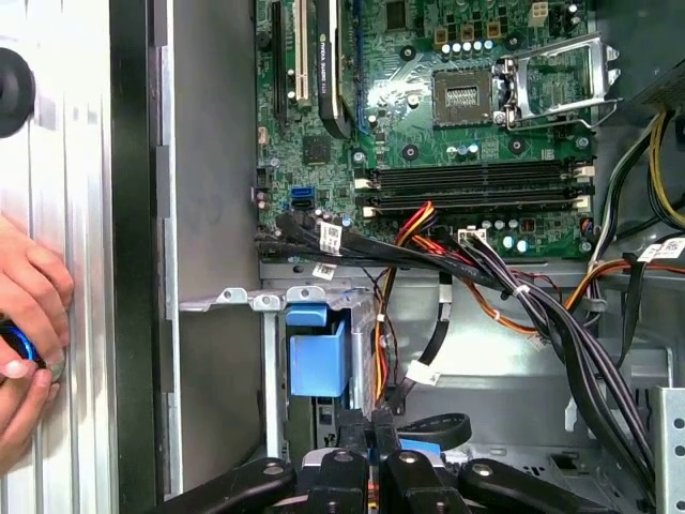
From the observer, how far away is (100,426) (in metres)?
0.38

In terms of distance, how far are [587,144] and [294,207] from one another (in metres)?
0.21

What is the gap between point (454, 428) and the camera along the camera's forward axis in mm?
190

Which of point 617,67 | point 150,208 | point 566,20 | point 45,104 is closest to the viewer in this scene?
point 150,208

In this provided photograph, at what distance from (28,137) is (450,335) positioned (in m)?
0.42

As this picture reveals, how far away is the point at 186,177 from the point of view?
0.771ft

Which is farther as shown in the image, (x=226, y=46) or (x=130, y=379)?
(x=226, y=46)

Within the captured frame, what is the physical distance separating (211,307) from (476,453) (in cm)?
23.4

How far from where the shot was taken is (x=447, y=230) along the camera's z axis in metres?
0.29

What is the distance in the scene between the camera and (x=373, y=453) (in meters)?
0.14

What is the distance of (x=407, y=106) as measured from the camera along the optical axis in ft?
1.03

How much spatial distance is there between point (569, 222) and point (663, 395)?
16.4cm

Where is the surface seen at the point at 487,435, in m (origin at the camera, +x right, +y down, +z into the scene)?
(0.112, 0.132, 0.320)

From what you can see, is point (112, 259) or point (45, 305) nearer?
point (112, 259)

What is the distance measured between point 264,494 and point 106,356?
0.34m

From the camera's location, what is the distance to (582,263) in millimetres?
298

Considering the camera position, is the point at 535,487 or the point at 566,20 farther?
the point at 566,20

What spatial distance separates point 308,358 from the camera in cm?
18.4

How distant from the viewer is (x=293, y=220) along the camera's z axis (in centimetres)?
27.7

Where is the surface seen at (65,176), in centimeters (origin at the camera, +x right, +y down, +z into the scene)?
(-25.4, -7.9, 39.0)

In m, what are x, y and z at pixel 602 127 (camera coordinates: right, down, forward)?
(0.186, -0.095, 0.298)

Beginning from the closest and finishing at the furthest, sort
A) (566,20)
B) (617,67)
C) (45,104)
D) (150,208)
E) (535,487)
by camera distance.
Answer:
(535,487), (150,208), (617,67), (566,20), (45,104)

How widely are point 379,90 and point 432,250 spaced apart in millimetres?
136
